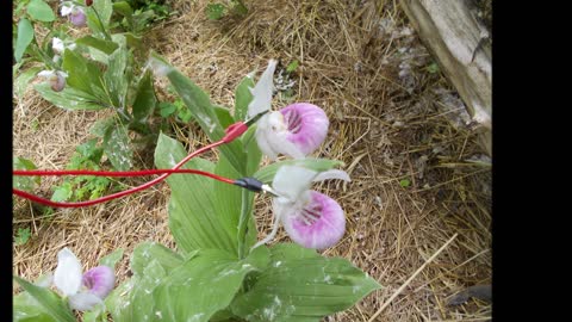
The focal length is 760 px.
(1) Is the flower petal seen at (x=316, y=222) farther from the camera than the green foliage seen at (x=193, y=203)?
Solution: No.
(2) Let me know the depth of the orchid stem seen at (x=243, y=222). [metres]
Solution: 0.579 m.
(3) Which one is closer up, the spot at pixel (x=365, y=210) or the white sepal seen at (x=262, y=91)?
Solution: The white sepal seen at (x=262, y=91).
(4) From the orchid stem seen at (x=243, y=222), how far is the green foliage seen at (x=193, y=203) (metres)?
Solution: 0.090 m.
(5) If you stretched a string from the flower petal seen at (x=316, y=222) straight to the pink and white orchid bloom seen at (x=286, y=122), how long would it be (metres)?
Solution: 0.075 m.
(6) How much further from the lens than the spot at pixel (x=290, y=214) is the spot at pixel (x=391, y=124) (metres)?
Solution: 0.303 m.
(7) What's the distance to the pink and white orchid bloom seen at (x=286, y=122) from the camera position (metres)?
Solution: 0.536 m.
